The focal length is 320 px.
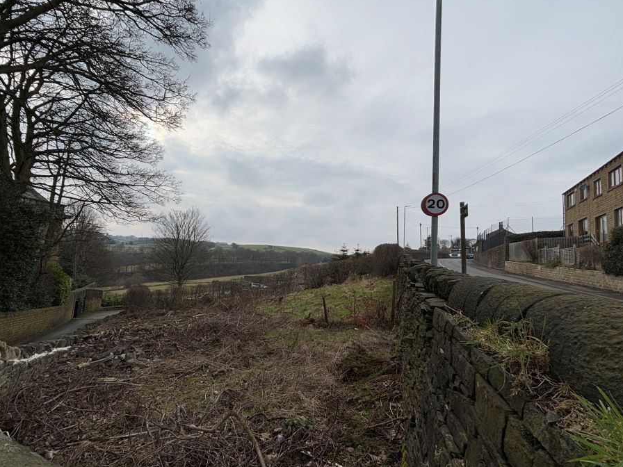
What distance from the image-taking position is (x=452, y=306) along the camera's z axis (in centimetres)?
282

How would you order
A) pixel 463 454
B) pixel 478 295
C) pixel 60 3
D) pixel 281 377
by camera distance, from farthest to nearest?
pixel 60 3 > pixel 281 377 > pixel 478 295 > pixel 463 454

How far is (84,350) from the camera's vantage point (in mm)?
7890

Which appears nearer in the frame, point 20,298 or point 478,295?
point 478,295

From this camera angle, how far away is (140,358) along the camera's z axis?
7465mm

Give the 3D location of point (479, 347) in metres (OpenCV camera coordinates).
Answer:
(0.91, 0.63, 1.79)

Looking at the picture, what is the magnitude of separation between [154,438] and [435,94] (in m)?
9.56

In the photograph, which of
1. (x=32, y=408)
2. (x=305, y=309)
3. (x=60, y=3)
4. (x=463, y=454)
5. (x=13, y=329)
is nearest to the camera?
(x=463, y=454)

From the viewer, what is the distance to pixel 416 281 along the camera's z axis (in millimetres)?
5824

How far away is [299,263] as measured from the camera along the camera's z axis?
44.7 m

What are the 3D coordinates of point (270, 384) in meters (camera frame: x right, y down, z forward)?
(-0.75, 2.72, 5.58)

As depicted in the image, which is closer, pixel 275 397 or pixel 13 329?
pixel 275 397

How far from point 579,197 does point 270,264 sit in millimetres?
33225

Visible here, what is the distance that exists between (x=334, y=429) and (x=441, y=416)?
6.97 feet

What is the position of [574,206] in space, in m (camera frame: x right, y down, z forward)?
(21.30, -2.15, 27.55)

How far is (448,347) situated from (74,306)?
19.4m

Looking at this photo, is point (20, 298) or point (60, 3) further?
point (20, 298)

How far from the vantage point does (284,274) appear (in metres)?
20.8

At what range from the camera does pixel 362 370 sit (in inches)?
249

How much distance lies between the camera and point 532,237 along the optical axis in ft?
99.9

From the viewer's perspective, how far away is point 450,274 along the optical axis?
388 cm

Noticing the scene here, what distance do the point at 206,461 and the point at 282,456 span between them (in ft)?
2.74

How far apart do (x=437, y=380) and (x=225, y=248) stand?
63.6 meters
